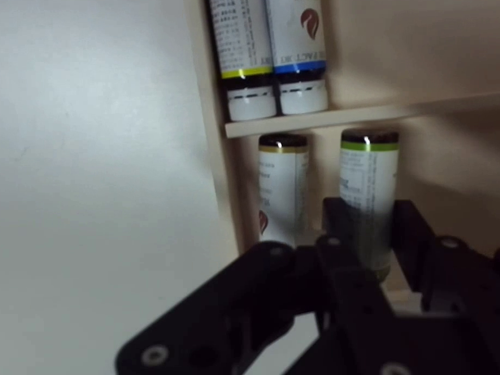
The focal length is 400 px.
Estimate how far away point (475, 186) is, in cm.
21.2
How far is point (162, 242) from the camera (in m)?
0.215
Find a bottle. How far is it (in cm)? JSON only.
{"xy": [294, 14], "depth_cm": 17.0}
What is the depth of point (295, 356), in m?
0.237
